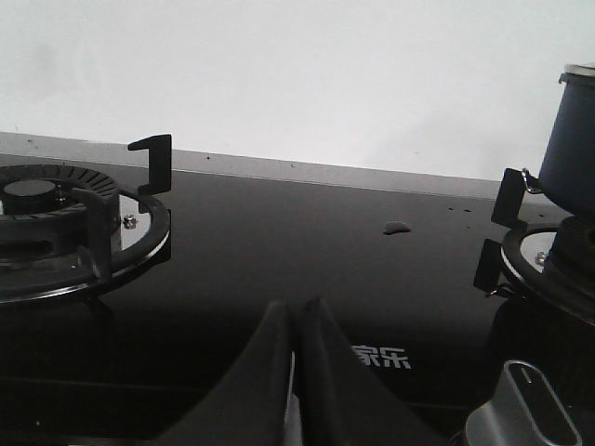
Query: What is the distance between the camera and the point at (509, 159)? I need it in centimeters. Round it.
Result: About 58 cm.
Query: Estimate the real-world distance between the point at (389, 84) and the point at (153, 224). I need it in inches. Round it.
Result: About 13 in.
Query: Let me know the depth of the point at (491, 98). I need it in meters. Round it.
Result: About 0.55 m.
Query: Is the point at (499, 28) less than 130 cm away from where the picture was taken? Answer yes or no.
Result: Yes.
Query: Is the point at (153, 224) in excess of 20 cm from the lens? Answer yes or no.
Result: Yes.
